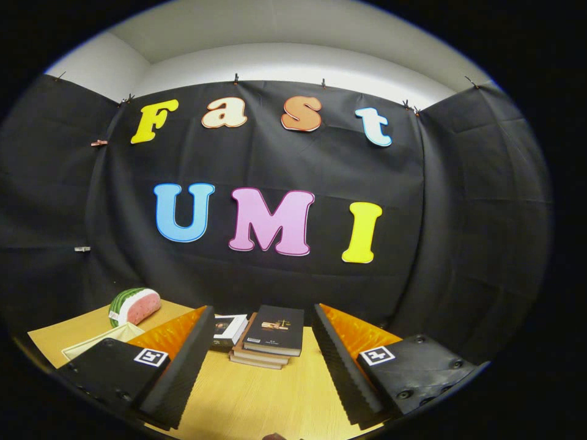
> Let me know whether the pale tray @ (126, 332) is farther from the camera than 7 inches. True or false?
True
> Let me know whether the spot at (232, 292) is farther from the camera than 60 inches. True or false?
False
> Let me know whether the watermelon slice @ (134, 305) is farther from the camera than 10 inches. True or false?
True
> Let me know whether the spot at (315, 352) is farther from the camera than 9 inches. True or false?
True
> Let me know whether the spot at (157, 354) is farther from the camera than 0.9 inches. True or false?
True
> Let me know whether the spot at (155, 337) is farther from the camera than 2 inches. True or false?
True
